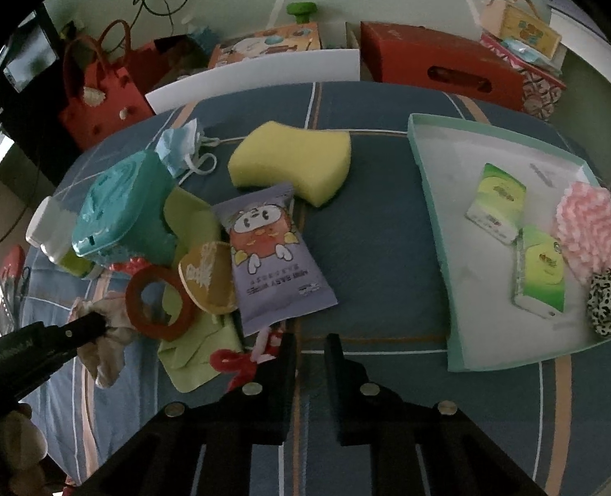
Which one is less deep in the scene, the spot at pixel [446, 119] or the spot at pixel [231, 90]? The spot at pixel [446, 119]
depth of the spot at pixel [191, 293]
Give it in centimeters. 14.1 centimetres
Where along the depth axis is the spot at pixel [378, 104], counting from the camera? Give it in centimeters. 27.0 centimetres
Is it more than 8 centimetres from the camera to the spot at pixel [153, 289]? Reply YES or NO. YES
I want the one farther from the camera, the spot at pixel [329, 60] or the spot at pixel [487, 239]. The spot at pixel [329, 60]
